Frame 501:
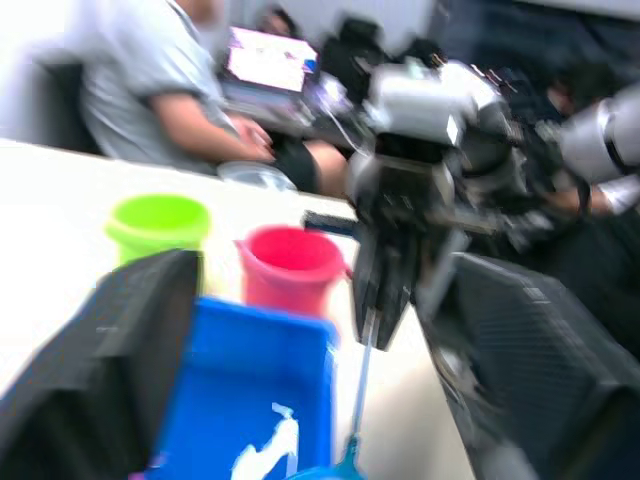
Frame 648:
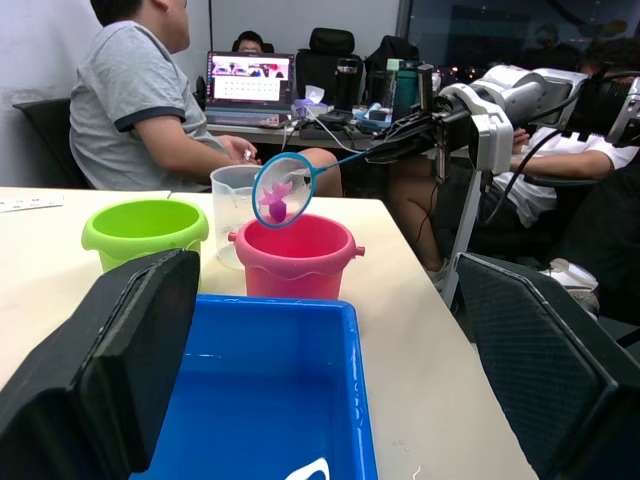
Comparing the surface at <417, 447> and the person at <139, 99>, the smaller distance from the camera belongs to the surface at <417, 447>.
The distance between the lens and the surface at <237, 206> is 46.5 cm.
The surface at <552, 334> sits 6.5 cm from the camera.
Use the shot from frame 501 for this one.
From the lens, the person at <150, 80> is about 87.6 cm away.
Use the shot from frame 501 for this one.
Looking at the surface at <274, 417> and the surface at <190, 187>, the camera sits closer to the surface at <274, 417>.
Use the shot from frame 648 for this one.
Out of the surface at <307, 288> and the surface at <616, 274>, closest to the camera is the surface at <307, 288>.
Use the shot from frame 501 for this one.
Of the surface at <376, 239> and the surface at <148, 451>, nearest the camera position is the surface at <148, 451>.
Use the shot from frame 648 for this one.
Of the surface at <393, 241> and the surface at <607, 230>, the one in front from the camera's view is the surface at <393, 241>.
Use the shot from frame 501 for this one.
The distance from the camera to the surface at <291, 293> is 38.3 cm.
